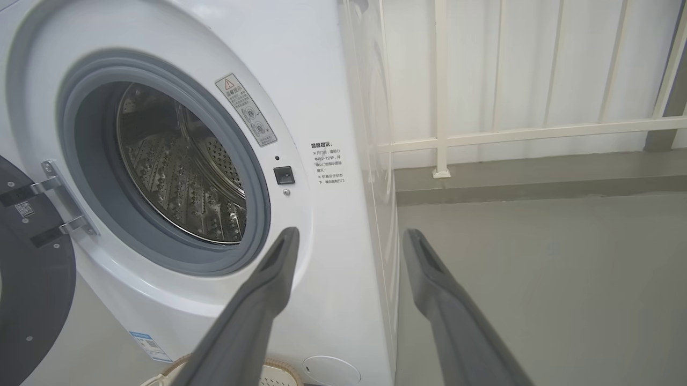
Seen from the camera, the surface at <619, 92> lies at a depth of 34.7 in.
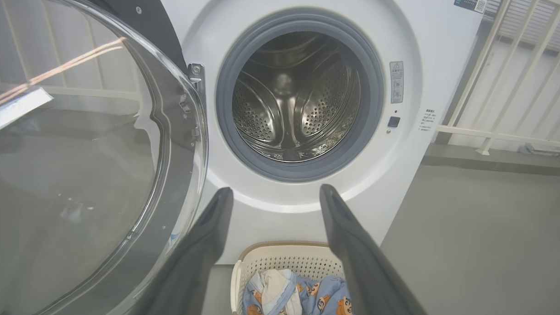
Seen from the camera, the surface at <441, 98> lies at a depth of 17.7 in.
